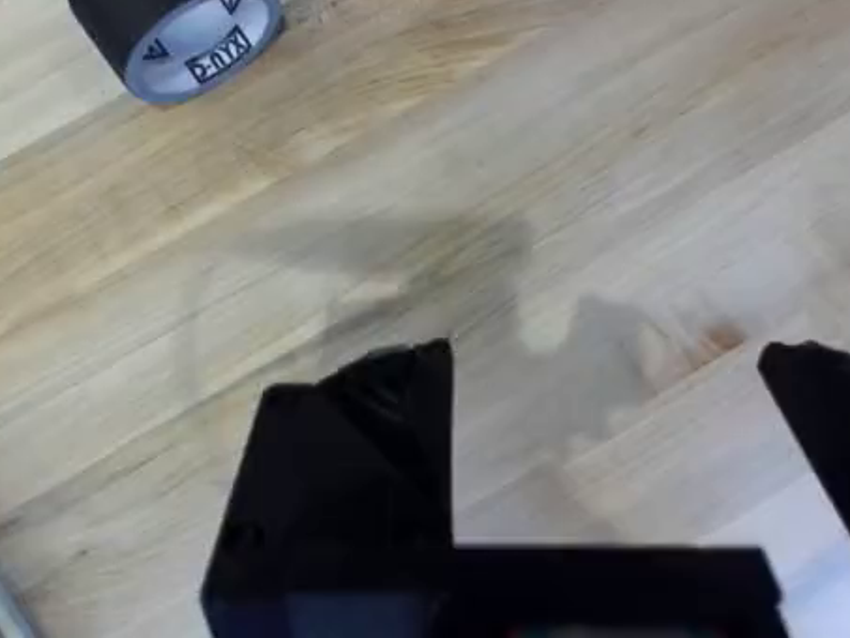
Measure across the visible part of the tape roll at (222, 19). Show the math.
True size ~ 9.8 cm
Opposite edges: (87, 32), (276, 32)
Size in pixels = 276 - 87 = 189 px
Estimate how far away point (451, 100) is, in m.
0.416
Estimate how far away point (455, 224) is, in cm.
41.6
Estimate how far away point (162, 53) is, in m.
0.393
